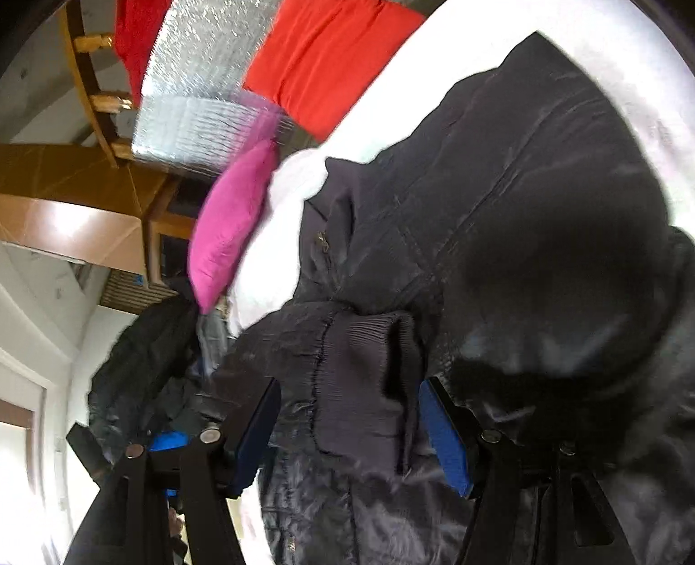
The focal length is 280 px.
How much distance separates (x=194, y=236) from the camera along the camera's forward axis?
26.52 inches

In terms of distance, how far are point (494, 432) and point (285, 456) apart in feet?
1.02

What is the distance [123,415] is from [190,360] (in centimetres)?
28.9

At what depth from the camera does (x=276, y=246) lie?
540 millimetres

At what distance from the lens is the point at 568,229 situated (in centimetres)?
8.7

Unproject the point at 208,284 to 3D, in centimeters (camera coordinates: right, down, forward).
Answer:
(-34.8, 0.0, 63.7)

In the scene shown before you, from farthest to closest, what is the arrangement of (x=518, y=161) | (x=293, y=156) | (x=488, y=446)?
1. (x=293, y=156)
2. (x=518, y=161)
3. (x=488, y=446)

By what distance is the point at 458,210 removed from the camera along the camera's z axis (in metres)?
0.15

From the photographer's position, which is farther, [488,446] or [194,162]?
[194,162]

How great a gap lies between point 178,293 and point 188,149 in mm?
524

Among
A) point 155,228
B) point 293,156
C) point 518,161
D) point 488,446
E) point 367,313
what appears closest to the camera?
point 488,446

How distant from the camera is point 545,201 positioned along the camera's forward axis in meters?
0.10

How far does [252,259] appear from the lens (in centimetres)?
59.3

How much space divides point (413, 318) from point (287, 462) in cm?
26.2

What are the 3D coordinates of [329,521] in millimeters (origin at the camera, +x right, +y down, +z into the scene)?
(-17, 219, 186)

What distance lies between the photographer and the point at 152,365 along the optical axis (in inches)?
25.00

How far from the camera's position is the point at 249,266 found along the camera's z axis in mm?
606

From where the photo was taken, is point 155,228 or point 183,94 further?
point 155,228

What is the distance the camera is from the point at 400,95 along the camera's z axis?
0.32 m

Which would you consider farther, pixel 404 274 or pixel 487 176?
pixel 404 274

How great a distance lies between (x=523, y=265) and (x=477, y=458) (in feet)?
0.28

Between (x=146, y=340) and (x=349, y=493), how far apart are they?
79.7cm

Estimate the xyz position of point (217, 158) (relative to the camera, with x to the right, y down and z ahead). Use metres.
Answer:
(-0.453, -0.448, 0.838)
